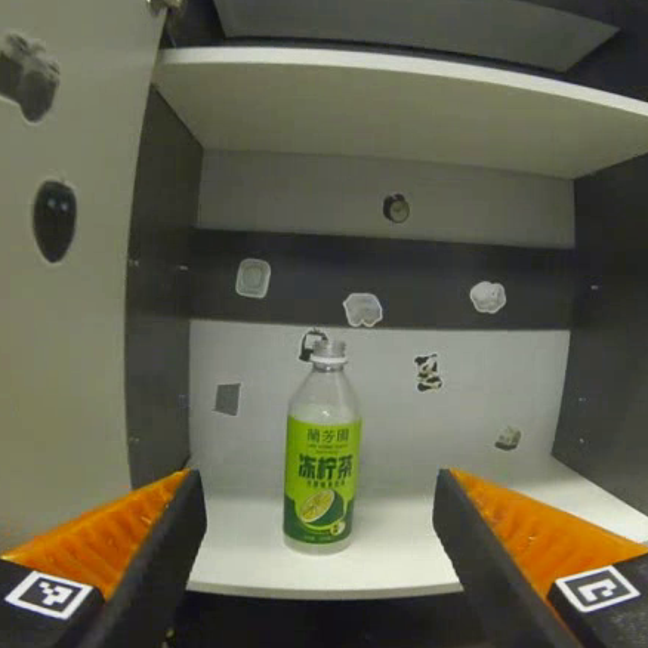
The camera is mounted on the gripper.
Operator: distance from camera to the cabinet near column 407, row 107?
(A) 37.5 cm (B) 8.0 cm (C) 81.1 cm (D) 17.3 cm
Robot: (A) 37.5 cm
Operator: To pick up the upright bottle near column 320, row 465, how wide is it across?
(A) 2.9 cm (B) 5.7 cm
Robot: (B) 5.7 cm
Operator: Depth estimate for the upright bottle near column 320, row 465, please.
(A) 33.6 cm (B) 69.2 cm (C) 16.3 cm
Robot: (A) 33.6 cm
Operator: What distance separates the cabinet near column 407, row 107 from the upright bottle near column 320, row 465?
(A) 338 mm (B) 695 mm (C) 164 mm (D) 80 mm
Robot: (A) 338 mm
